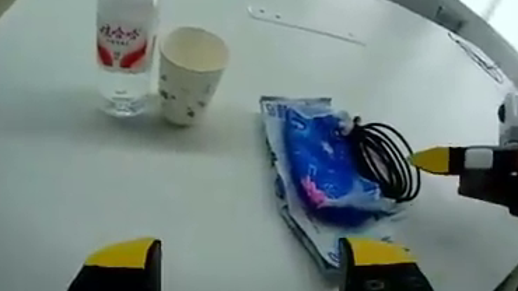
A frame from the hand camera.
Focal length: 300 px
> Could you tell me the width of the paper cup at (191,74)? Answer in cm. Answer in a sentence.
The real width of the paper cup at (191,74) is roughly 5.4 centimeters.
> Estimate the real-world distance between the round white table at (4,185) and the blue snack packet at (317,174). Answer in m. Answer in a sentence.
The segment joining the round white table at (4,185) and the blue snack packet at (317,174) has a length of 0.288 meters.
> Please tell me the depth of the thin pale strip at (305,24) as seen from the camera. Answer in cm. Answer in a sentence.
From the viewpoint of this photo, the thin pale strip at (305,24) is 60.5 centimeters away.
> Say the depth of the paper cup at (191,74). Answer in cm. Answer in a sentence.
The paper cup at (191,74) appears at a camera distance of 24.3 centimeters.
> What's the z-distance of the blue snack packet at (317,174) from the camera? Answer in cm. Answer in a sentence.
The blue snack packet at (317,174) lies at roughly 27.5 centimeters from the camera.
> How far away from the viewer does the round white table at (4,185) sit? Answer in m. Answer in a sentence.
The round white table at (4,185) appears at a camera distance of 0.181 meters.
